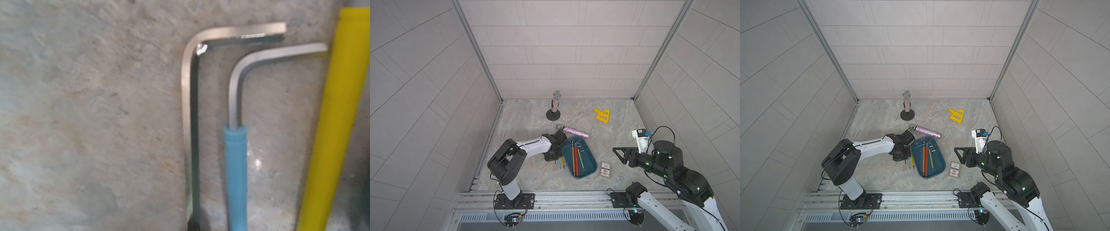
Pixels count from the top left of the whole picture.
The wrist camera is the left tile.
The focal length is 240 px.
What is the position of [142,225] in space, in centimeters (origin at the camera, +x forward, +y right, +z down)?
(9.1, -1.5, 3.8)

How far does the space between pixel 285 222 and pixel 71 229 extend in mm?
80

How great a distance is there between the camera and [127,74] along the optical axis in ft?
0.220

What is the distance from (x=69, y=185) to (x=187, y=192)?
1.53 inches

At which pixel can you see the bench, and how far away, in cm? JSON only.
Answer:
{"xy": [11, 69], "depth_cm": 6.7}

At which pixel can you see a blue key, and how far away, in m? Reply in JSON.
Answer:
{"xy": [237, 181], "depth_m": 0.079}

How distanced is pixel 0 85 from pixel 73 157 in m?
0.027

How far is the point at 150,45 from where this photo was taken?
0.064m

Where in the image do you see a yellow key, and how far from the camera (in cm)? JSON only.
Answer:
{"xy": [333, 142], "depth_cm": 6.8}

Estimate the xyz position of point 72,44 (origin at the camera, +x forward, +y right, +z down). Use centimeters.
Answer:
(6.4, -2.9, -1.8)

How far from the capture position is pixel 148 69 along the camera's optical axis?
67mm

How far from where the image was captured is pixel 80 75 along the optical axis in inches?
2.65

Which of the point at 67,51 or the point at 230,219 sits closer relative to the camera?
the point at 67,51

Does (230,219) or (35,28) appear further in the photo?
(230,219)

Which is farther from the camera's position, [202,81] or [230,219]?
[230,219]

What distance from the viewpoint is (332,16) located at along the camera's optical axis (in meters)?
0.060

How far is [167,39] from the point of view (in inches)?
2.48

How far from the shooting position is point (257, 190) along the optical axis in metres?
0.085

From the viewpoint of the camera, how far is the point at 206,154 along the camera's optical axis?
0.078 m
